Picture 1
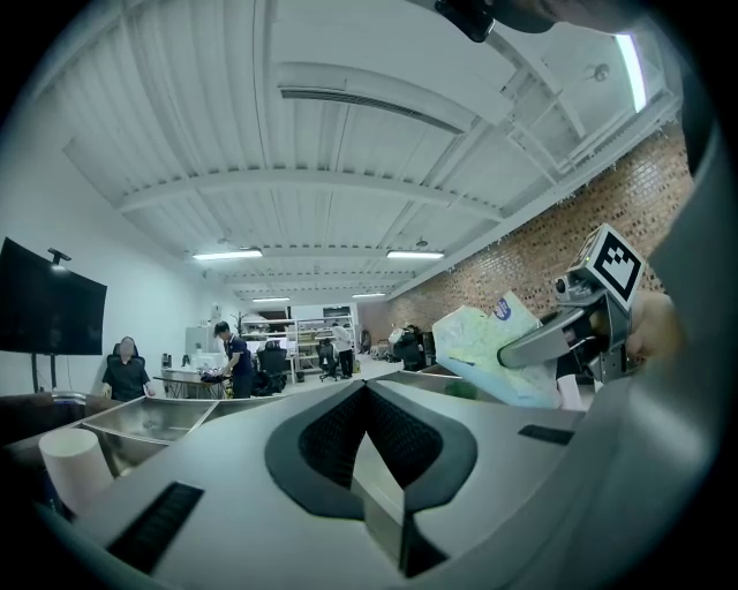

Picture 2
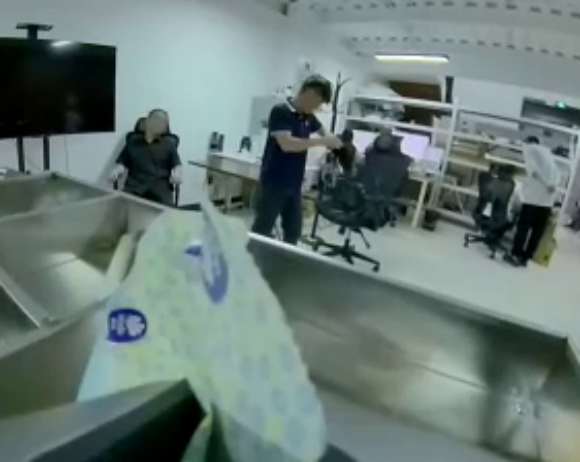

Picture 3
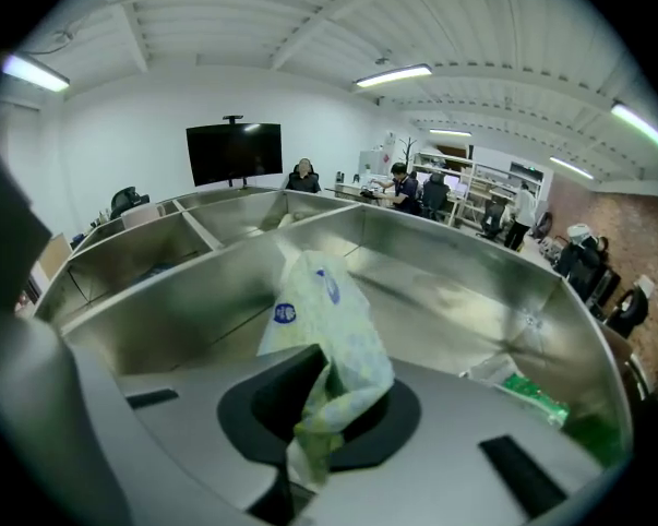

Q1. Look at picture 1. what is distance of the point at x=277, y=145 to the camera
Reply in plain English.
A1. The point at x=277, y=145 sits 1.21 m from the camera.

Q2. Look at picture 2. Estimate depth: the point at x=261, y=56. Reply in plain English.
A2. The range from the camera to the point at x=261, y=56 is 3.71 m.

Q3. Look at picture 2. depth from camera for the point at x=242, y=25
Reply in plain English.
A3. Looking through the camera, the point at x=242, y=25 is about 3.35 m away.

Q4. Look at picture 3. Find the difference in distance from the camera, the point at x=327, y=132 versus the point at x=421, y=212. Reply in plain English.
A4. Along the optical axis, the point at x=327, y=132 is offset behind the point at x=421, y=212 by 0.46 m.

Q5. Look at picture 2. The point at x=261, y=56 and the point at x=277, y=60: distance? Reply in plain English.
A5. Taking depth into account, the point at x=261, y=56 and the point at x=277, y=60 are 0.31 m apart.

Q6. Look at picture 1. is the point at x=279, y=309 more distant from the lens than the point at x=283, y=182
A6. Yes

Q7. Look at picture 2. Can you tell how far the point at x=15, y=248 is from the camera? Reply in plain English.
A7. Seen from the camera, the point at x=15, y=248 lies at a depth of 0.28 m.

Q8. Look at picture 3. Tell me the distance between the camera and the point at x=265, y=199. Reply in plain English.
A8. The distance from the camera to the point at x=265, y=199 is 0.36 m.

